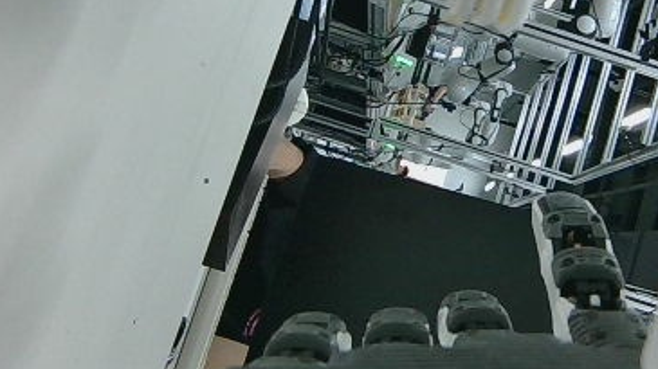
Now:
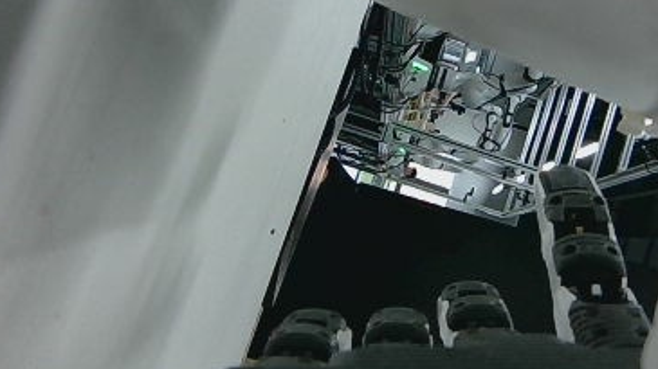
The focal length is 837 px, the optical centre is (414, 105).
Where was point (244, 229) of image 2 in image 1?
[166, 168]
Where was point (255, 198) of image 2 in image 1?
[177, 140]
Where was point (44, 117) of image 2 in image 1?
out of view
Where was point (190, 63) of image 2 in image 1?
out of view
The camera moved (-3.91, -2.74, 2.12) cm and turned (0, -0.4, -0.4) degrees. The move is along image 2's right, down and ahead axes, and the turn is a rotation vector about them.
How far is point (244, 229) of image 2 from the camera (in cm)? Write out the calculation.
In image 1: (166, 168)
Lens distortion: small
With the camera's turn undone = (166, 168) rotated by (0, 0.4, 0.4) degrees = (172, 166)
Parallax in x = 172 − 244 = -72 px
Pixels from centre = 172 − 414 = -242 px
Depth = (focal length × move right − pixels from centre × move ahead) / parallax = (837 × (-3.91) − (-242) × 2.12) / (-72) = (-3272.67 − (-513.04)) / (-72) = -2759.63 / (-72) = 38.3 cm
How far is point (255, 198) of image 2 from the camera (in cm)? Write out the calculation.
In image 1: (177, 140)
Lens distortion: small
With the camera's turn undone = (177, 140) rotated by (0, 0.4, 0.4) degrees = (183, 138)
Parallax in x = 183 − 255 = -72 px
Pixels from centre = 183 − 414 = -231 px
Depth = (focal length × move right − pixels from centre × move ahead) / parallax = (837 × (-3.91) − (-231) × 2.12) / (-72) = (-3272.67 − (-489.72)) / (-72) = -2782.95 / (-72) = 38.7 cm
